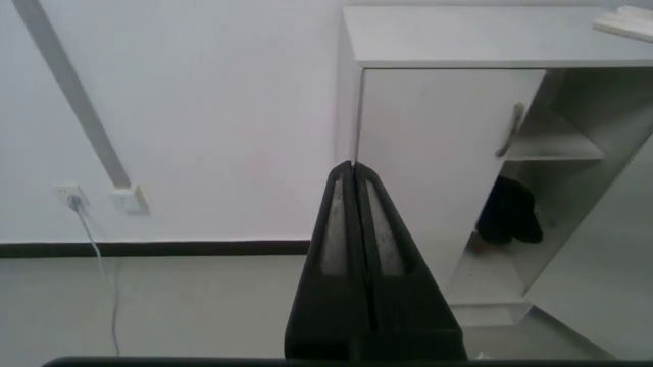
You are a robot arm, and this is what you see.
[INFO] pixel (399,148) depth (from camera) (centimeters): 50.9
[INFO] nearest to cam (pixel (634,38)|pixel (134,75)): pixel (634,38)
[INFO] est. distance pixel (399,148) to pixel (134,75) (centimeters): 59.4
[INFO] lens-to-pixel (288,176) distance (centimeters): 92.7
